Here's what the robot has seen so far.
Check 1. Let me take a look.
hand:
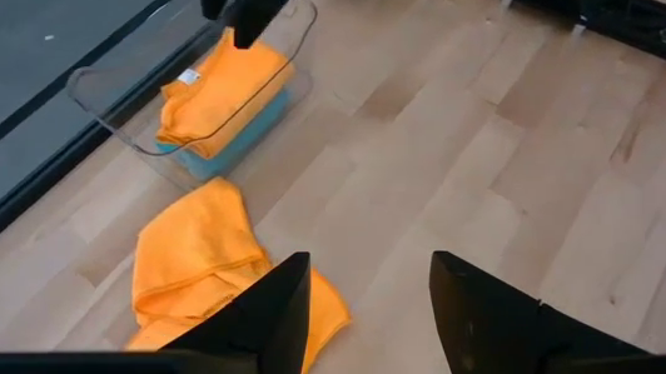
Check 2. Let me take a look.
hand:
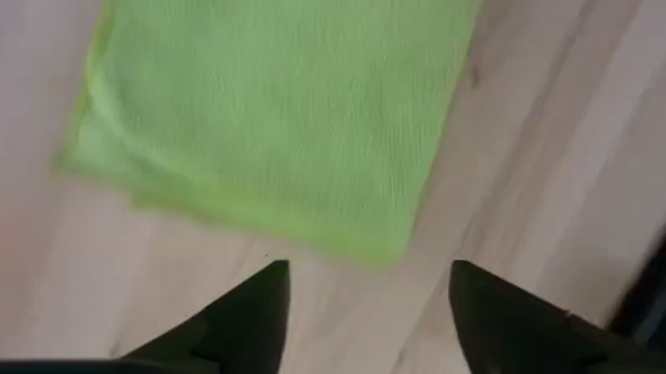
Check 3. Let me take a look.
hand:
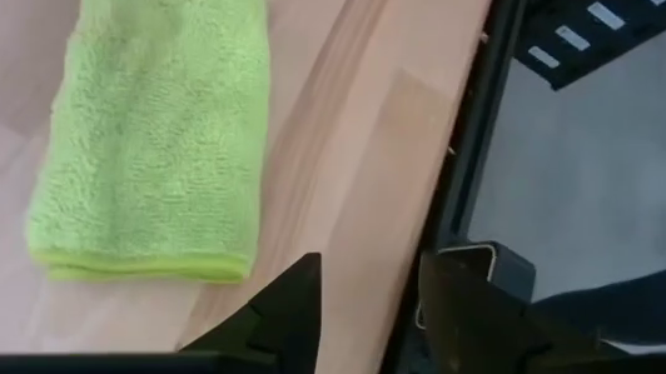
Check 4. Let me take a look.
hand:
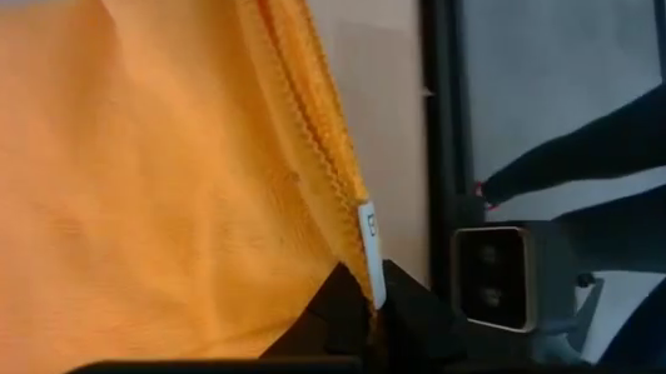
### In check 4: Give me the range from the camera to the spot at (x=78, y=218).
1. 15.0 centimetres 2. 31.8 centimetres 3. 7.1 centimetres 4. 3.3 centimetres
1

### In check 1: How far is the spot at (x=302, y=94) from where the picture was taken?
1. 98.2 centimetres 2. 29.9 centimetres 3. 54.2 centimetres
3

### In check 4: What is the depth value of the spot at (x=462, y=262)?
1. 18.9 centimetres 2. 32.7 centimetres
1

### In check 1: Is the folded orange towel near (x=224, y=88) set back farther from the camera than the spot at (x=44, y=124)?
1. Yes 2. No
2

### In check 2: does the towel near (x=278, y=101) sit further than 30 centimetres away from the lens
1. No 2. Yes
1

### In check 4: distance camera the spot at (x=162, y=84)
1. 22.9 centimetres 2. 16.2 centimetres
2

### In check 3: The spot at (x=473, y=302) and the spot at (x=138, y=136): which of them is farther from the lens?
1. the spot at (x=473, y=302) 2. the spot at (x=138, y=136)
2

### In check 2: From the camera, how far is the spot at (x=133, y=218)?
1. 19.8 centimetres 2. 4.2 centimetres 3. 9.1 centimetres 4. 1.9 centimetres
1

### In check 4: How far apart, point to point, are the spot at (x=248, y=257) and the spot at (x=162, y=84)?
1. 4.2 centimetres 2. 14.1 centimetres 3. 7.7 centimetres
3

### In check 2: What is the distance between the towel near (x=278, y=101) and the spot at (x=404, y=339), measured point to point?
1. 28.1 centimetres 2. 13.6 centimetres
2

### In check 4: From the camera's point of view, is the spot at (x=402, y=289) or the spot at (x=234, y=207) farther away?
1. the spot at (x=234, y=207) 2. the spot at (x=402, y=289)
1

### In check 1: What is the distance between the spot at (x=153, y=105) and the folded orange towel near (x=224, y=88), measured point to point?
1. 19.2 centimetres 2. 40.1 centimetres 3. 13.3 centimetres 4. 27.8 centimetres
3

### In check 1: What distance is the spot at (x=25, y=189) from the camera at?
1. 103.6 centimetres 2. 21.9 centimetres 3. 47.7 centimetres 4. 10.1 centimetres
3

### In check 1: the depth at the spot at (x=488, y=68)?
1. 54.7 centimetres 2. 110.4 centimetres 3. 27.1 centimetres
1

